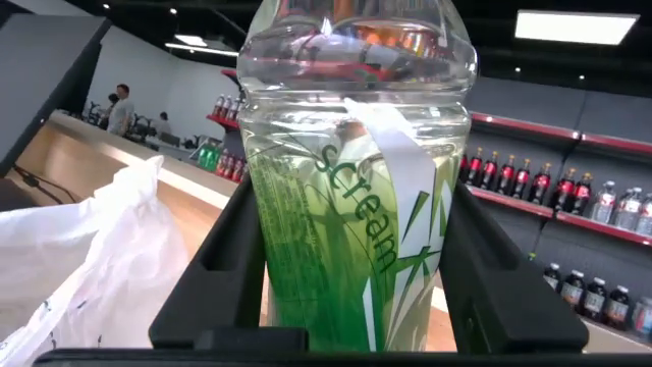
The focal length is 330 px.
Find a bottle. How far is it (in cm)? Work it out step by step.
Position in the image: (542, 178)
Opposite edges: (535, 203), (547, 163)
Size in the image = sqrt((547 - 535)^2 + (203 - 163)^2) = 42 px
Real size: about 21.6 cm
Depth = focal length * real size / size in the image = 330 * 21.6 / 42 = 169.7 cm
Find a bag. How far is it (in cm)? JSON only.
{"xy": [57, 256], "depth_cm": 37.2}
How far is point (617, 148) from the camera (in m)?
1.45
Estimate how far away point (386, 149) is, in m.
0.08
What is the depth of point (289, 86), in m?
0.08
